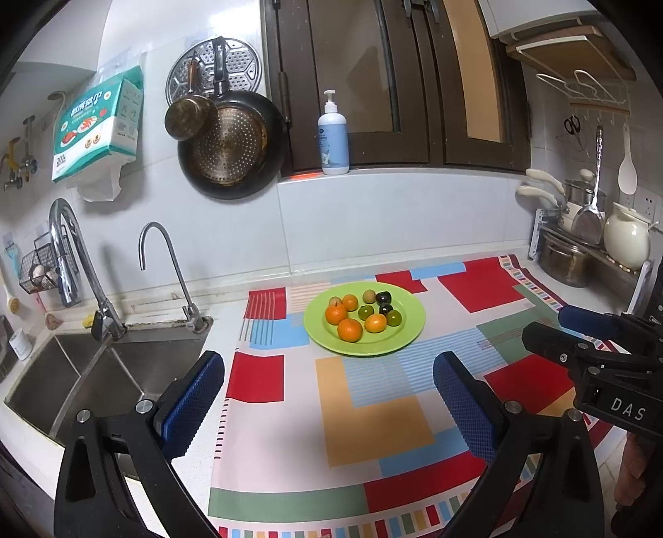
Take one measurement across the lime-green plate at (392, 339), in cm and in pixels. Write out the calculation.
Actual size ≈ 21.6 cm
Edges: (303, 318), (424, 318)
Size in pixels = 424 − 303 = 121 px
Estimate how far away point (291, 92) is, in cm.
44.4
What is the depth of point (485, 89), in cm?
45.8
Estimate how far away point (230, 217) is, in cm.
49.9
